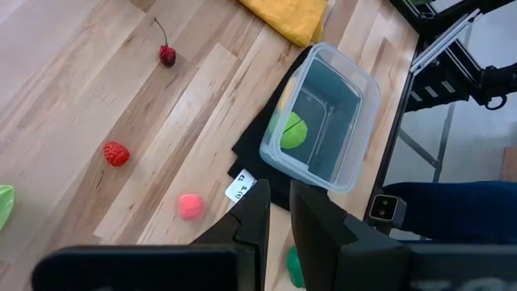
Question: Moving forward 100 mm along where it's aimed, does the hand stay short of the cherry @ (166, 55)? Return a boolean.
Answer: True

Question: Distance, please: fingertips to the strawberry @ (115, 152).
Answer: About 23.3 cm.

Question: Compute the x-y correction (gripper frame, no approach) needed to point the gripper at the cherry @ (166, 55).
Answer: Left 12.4 cm / up 5.3 cm.

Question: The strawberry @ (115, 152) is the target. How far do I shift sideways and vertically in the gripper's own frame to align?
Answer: Left 16.4 cm / down 4.3 cm.

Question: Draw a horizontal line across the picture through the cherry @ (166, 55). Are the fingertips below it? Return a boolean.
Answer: True.

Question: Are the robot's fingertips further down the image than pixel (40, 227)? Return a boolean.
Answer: False.

